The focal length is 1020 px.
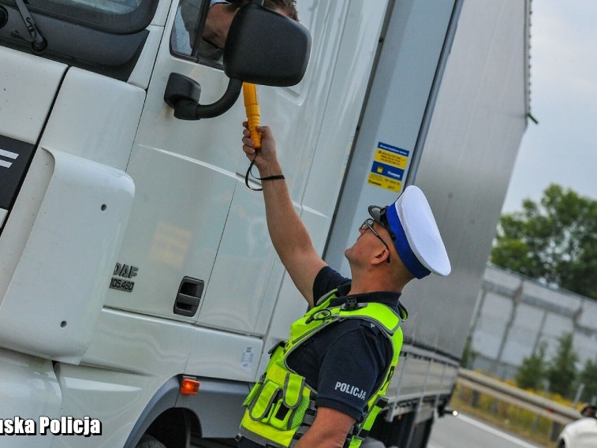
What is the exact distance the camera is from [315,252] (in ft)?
13.3

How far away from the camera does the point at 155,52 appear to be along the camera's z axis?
316 cm

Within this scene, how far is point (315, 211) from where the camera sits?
445cm

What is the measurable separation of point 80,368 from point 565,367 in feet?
95.9

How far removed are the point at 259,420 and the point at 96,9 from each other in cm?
140

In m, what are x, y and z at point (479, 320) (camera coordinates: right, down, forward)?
(5.64, 3.01, 31.90)

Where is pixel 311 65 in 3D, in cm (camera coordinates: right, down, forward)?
(5, -64, 412)

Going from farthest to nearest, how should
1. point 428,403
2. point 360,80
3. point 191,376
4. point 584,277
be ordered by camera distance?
1. point 584,277
2. point 428,403
3. point 360,80
4. point 191,376

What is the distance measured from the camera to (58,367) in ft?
10.1

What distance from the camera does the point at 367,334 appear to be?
318 cm

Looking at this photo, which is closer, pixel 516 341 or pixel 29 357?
pixel 29 357

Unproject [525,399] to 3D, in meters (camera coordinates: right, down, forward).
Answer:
(4.62, 3.57, 20.86)

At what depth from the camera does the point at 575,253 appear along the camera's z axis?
243 feet

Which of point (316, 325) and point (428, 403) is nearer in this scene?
point (316, 325)

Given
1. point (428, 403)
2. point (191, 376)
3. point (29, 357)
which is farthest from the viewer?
point (428, 403)

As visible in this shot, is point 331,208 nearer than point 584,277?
Yes

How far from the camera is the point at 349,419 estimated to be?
307 centimetres

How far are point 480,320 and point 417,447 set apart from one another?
76.1 ft

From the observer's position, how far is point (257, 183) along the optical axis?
388 cm

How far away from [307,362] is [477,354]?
29135 millimetres

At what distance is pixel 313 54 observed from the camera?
13.5 feet

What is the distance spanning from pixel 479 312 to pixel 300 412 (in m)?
28.9

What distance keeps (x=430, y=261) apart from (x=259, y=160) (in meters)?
0.78
